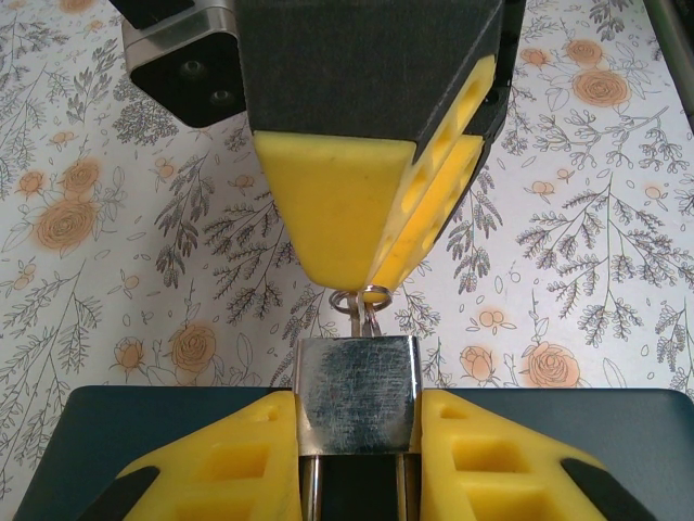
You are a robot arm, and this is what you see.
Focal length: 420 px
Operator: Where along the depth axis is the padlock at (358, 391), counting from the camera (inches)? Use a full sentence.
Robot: The padlock at (358, 391) has a depth from the camera of 4 in.
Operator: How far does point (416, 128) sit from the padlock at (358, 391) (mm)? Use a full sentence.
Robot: The distance separating the padlock at (358, 391) and point (416, 128) is roughly 55 mm.
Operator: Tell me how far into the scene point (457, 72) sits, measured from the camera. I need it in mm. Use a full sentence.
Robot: In camera coordinates, point (457, 72) has a depth of 77 mm.
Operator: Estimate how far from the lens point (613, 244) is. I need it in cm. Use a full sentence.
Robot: From where the picture was taken, point (613, 244) is about 25 cm away.
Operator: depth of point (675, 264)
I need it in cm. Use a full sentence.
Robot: The camera is separated from point (675, 264) by 24 cm.
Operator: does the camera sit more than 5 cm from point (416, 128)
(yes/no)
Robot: Yes
